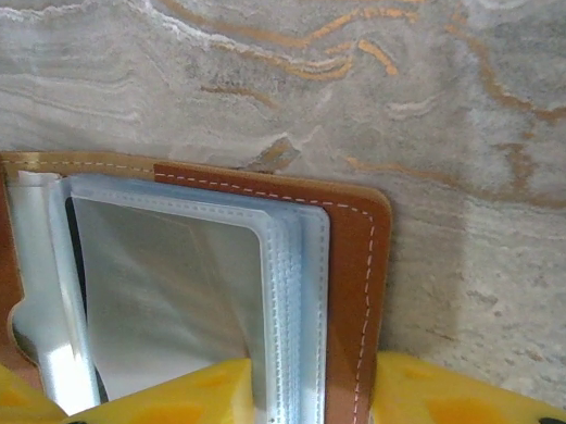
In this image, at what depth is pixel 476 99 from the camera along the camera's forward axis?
0.069 metres

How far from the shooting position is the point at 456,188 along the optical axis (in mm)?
75

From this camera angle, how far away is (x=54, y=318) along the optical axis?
12.6 cm

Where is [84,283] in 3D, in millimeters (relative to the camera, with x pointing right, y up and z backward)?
(-54, -19, -119)

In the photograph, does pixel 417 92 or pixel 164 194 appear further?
pixel 164 194

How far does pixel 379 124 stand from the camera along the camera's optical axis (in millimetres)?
78

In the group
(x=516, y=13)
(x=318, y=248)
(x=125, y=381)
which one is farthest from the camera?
(x=125, y=381)

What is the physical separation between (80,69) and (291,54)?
0.058 meters

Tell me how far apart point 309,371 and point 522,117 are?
0.066 metres

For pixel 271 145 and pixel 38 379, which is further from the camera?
pixel 38 379

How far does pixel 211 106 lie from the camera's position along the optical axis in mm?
93

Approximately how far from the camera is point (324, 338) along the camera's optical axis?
0.091m

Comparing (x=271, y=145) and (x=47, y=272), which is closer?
(x=271, y=145)

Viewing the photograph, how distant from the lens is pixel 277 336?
88 millimetres

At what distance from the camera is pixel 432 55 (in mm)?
70

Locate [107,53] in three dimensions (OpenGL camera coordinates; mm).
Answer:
(-41, 37, -102)

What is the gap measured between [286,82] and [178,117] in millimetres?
29

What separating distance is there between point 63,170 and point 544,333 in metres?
0.121

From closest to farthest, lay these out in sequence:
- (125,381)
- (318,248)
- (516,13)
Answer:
(516,13) < (318,248) < (125,381)

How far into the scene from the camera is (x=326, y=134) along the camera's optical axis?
0.273ft

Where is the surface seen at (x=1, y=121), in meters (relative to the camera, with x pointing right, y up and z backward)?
(-0.082, 0.027, -0.129)

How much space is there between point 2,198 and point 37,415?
63 mm

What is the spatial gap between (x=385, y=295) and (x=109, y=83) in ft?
0.268
